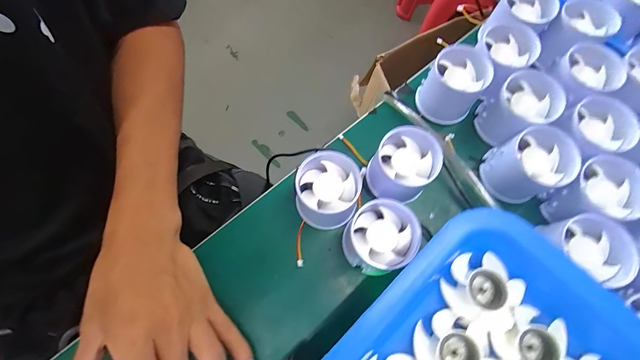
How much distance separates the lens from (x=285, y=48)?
6.018ft

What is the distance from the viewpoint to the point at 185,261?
257 mm

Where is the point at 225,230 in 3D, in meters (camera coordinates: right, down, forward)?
(-0.088, 0.046, 0.286)

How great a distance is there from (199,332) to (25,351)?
314 mm

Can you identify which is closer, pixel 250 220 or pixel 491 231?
pixel 491 231

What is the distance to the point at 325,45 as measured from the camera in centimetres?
175.7

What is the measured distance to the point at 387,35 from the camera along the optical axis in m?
1.505

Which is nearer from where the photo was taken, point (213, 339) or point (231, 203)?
point (213, 339)

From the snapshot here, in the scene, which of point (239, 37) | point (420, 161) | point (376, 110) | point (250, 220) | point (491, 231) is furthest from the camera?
point (239, 37)

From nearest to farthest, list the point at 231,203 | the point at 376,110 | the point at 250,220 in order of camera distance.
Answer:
the point at 250,220
the point at 376,110
the point at 231,203

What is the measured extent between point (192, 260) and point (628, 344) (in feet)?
0.980

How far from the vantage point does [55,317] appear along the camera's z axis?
36.2 centimetres

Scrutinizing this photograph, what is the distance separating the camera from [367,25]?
1.579m

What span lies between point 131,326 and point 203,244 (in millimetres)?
86

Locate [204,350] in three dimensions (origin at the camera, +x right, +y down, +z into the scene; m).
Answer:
(-0.081, 0.120, 0.217)

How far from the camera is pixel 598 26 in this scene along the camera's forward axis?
30.9 cm

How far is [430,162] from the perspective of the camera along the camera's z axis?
0.261 m

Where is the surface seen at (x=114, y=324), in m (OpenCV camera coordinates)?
(-0.137, 0.096, 0.205)

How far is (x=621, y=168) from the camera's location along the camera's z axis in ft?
0.814

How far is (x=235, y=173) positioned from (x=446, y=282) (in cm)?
35.9

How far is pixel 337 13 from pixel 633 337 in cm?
176.5

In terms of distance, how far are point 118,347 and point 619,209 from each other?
14.92 inches

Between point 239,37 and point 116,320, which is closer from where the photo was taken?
point 116,320
